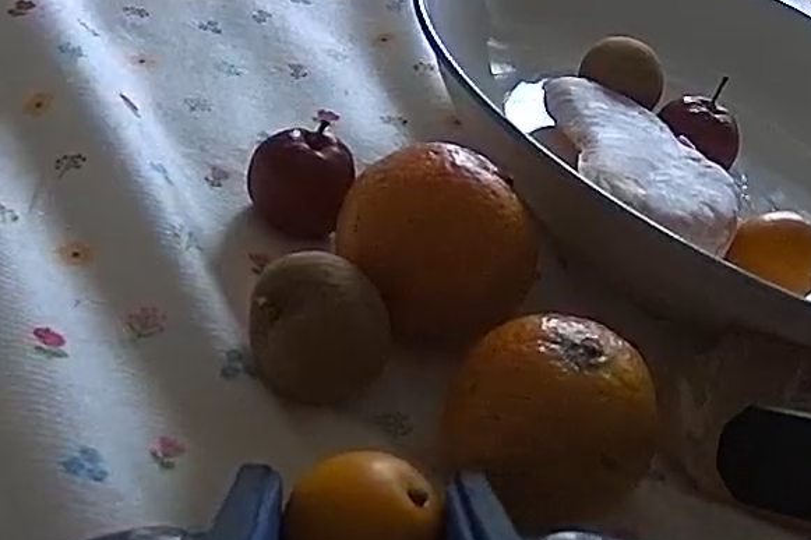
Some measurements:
<question>Suppose the photo is turned upside down. Does the kiwi located at x=321, y=341 end up nearer the top than the small orange fruit located at x=360, y=523?
Options: yes | no</question>
<answer>no</answer>
<question>In a coordinate system for this image where y increases upward, would the small orange fruit located at x=360, y=523 get a lower y value than the kiwi located at x=321, y=341?
Options: no | yes</question>
<answer>yes</answer>
